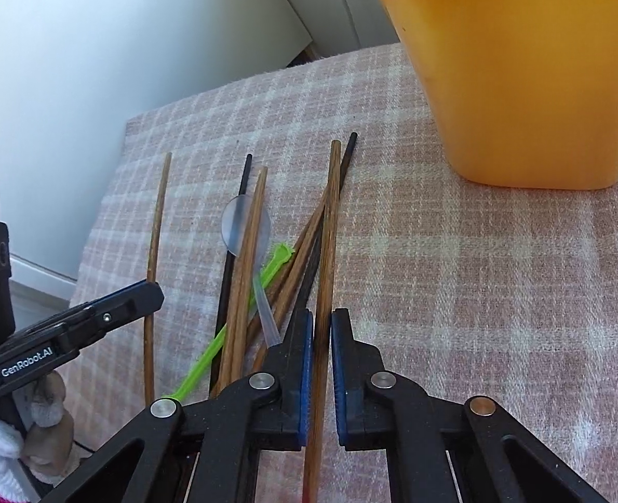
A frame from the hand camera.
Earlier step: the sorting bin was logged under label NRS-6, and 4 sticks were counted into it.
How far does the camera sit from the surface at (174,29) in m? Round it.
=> 0.35 metres.
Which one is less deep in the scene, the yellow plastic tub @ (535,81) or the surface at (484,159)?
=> The yellow plastic tub @ (535,81).
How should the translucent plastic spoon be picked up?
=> Grip it gently by the handle so that the thin plastic doesn't bend or crack.
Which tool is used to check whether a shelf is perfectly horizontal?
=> A spirit level
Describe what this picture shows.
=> A black gripper holds a brown stick over a checked cloth where more sticks, a translucent spoon and a green plastic item lie near an orange-yellow container, with another gripper at the left.
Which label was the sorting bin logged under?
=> The sorting bin was logged under label NRS-6.
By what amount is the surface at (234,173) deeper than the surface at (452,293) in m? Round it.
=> 0.10 metres.
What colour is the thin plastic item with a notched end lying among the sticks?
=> It is bright green.
